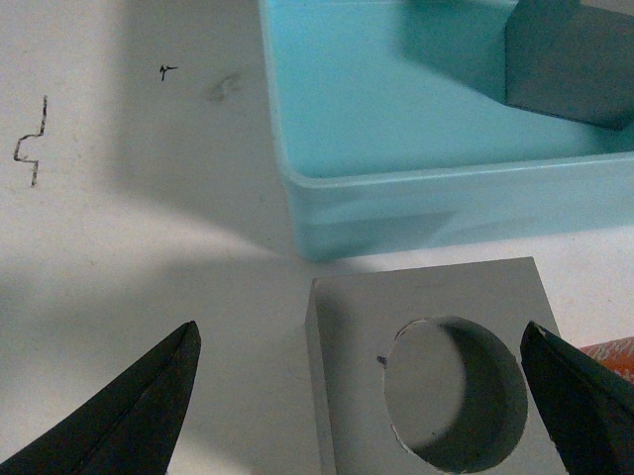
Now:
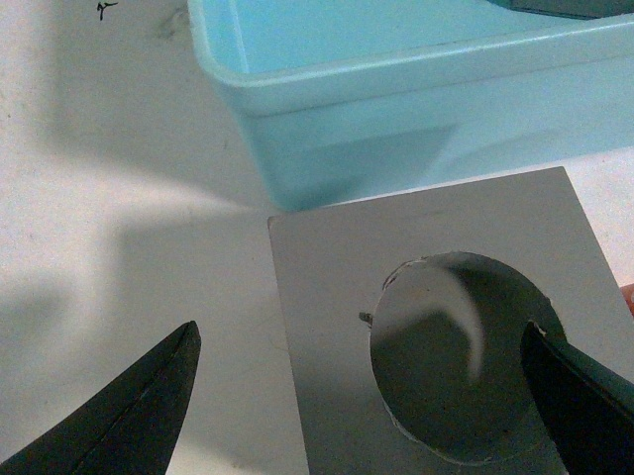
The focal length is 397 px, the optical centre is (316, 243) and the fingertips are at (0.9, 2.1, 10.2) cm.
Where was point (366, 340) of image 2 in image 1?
[381, 377]
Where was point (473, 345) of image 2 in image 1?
[457, 386]
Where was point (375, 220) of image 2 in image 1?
[392, 287]
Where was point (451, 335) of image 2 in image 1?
[441, 377]
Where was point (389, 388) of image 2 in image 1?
[396, 415]
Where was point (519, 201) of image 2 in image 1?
[498, 281]
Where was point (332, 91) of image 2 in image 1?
[368, 192]
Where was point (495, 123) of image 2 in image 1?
[487, 211]
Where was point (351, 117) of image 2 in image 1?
[377, 205]
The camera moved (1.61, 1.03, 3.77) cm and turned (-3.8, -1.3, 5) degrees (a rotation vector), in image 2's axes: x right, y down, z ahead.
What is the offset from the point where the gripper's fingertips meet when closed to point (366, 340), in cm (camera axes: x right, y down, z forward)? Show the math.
Same point in image 1: (381, 377)
Lens distortion: small
With the camera's turn undone = (381, 377) rotated by (3.8, 1.3, -5) degrees = (399, 342)
Parallax in x = 399 - 366 = 33 px
Pixels from centre = 399 - 316 = 83 px
Depth = (focal length * move right - pixels from centre * move ahead) / parallax = (397 * 1.61 - 83 * 3.77) / 33 = (639.17 - 312.91) / 33 = 326.26 / 33 = 9.9 cm
Right of the camera = (x - centre x) * depth / focal length = (366 - 316) * 9.9 / 397 = 1.2 cm
Down from the camera = (y - centre y) * depth / focal length = (340 - 243) * 9.9 / 397 = 2.4 cm
From the fingertips = (right, down, depth) - fingertips = (1.2, 2.4, 9.9) - (0.9, 2.1, 10.2) = (0.3, 0.3, -0.3) cm
Between the fingers? yes
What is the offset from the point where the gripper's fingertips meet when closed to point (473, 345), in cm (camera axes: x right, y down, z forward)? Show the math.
Same point in image 1: (457, 386)
Lens distortion: small
With the camera's turn undone = (457, 386) rotated by (3.8, 1.3, -5) degrees = (475, 345)
Parallax in x = 475 - 473 = 2 px, too small to triangulate
Depth by eye ≈ 11.3 cm
Right of the camera = (x - centre x) * depth / focal length = (473 - 316) * 11.3 / 397 = 4.5 cm
Down from the camera = (y - centre y) * depth / focal length = (345 - 243) * 11.3 / 397 = 2.9 cm
From the fingertips = (right, down, depth) - fingertips = (4.5, 2.9, 11.3) - (0.9, 2.1, 10.2) = (3.6, 0.8, 1.1) cm
Between the fingers? maybe
